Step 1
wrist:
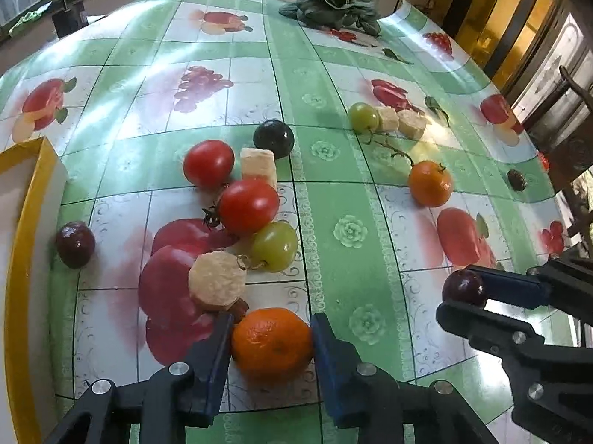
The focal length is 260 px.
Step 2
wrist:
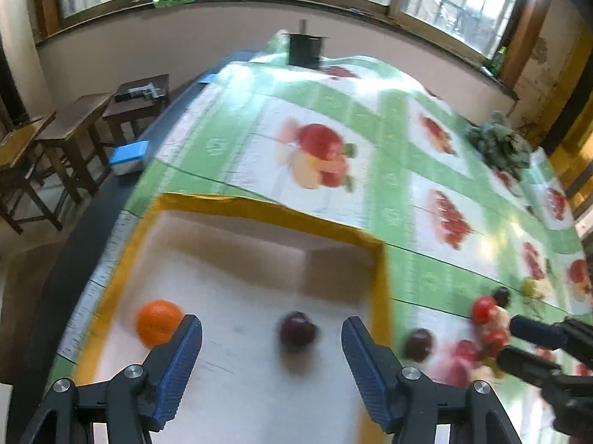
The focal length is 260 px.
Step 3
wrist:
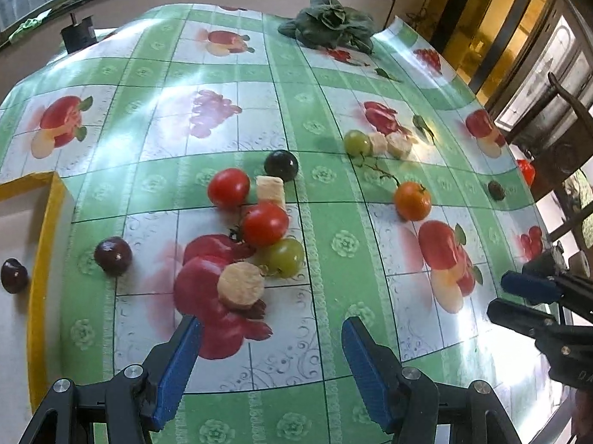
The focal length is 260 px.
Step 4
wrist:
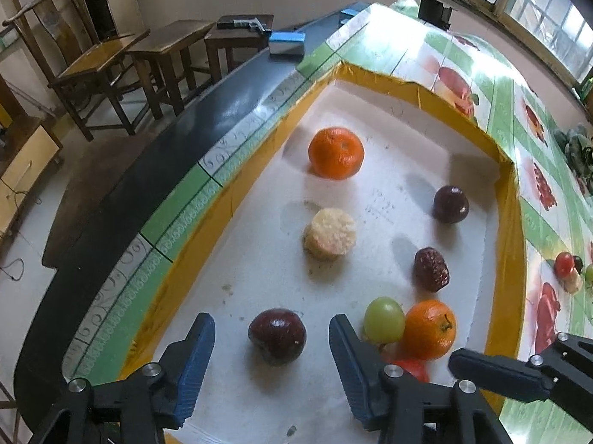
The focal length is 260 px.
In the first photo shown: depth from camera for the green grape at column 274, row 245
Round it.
13 centimetres
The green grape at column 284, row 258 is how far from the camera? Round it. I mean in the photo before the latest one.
17 centimetres
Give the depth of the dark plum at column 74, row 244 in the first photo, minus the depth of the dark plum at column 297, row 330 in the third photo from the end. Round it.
-5 centimetres
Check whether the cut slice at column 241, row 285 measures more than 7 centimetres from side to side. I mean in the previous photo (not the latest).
no
